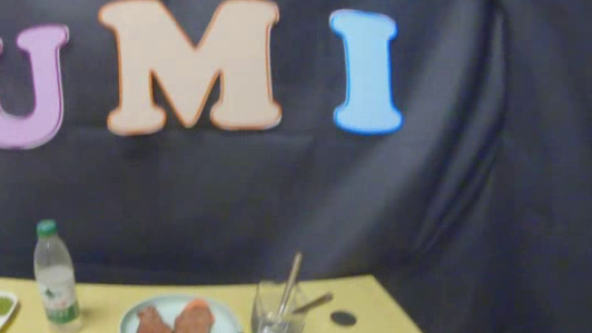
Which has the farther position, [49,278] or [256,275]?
[256,275]

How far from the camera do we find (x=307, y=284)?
32.29 inches

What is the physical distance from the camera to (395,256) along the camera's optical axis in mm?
916

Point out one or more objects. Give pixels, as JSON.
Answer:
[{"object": "water bottle", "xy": [58, 278]}]

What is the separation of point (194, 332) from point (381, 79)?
2.383ft

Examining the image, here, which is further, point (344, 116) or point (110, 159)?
point (344, 116)

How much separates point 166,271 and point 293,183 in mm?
379

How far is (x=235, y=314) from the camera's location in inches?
25.42

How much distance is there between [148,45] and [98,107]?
0.621 ft

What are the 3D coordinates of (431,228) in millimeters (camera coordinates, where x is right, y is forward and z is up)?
(370, 913, -167)

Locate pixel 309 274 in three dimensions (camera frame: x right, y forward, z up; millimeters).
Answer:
(46, 855, -291)

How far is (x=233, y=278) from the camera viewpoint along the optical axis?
83.1 centimetres

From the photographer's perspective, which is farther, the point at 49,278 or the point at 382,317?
the point at 382,317

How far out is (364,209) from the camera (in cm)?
86.2

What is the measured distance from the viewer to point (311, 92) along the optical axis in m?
0.80

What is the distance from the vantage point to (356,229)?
862mm

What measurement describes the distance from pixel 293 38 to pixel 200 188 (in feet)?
1.43

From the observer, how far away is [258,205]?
812mm
